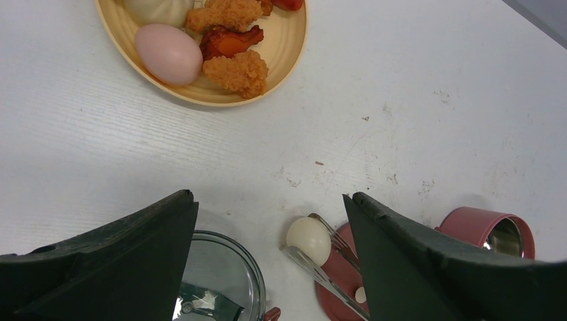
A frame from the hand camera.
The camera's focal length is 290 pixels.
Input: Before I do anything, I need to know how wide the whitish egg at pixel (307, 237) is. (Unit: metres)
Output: 0.051 m
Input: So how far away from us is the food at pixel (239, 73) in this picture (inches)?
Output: It's 10.4 in away.
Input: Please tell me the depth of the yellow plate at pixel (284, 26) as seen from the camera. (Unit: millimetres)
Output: 319 mm, roughly.
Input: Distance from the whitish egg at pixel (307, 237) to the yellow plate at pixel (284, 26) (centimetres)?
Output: 23.2 cm or so.
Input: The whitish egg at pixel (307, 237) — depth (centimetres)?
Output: That's 31.1 cm.
